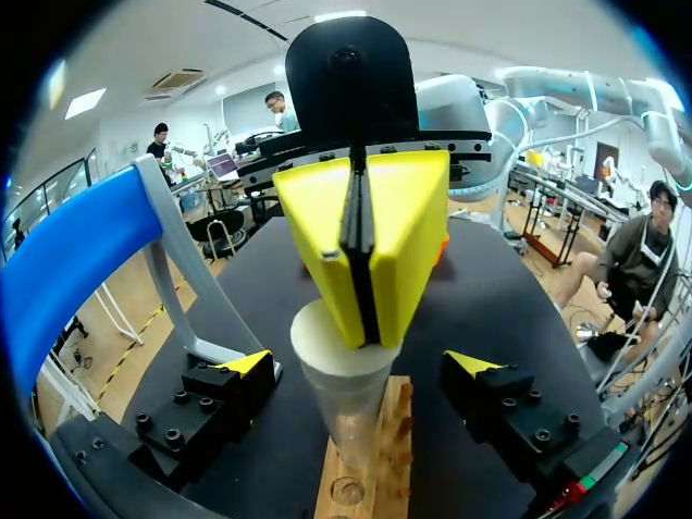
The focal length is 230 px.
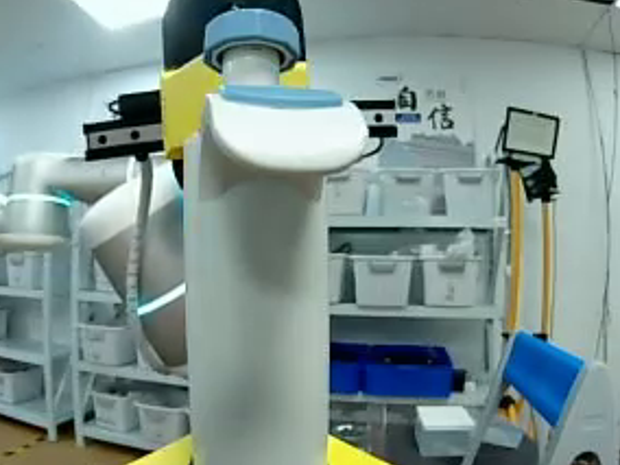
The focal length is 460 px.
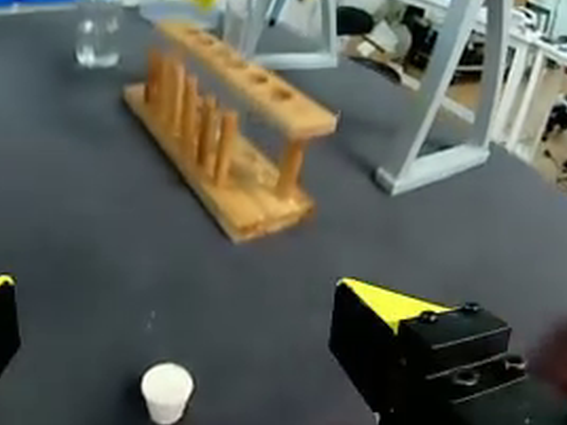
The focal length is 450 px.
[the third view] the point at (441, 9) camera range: 1.85m
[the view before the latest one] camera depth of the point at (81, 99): 3.17m
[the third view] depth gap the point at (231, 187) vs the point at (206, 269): 0.05m
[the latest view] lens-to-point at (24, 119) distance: 0.37m
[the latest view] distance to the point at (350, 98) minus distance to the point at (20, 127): 0.19m
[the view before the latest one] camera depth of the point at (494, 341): 2.43m
